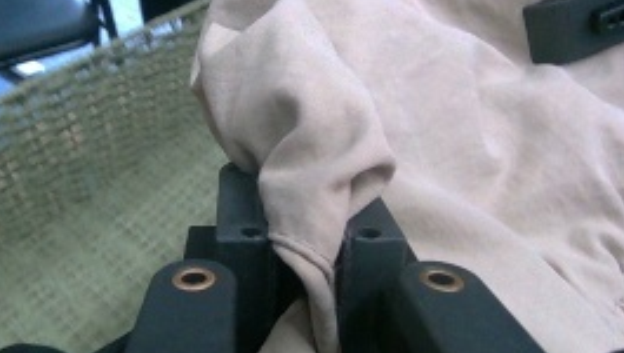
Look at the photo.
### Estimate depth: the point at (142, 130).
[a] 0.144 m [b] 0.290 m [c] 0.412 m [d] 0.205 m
[c] 0.412 m

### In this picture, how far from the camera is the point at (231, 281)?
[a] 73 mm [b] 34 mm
[a] 73 mm

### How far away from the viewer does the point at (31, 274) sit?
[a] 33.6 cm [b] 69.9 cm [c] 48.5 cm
[a] 33.6 cm

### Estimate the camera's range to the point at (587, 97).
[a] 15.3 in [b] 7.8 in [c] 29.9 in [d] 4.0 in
[b] 7.8 in

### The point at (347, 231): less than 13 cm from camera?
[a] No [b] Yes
[b] Yes

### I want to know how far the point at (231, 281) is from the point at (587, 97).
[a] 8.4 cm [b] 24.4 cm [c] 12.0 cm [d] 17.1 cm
[d] 17.1 cm

